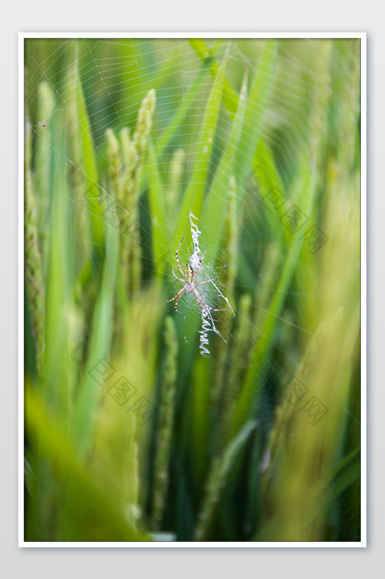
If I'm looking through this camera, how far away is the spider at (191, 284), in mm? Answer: 367
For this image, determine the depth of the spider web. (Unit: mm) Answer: 369
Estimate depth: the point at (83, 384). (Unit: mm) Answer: 373
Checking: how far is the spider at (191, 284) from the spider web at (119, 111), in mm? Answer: 88
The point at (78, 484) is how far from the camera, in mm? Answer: 374
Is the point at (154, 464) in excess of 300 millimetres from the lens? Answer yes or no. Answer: yes
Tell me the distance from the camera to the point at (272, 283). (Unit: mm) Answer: 373
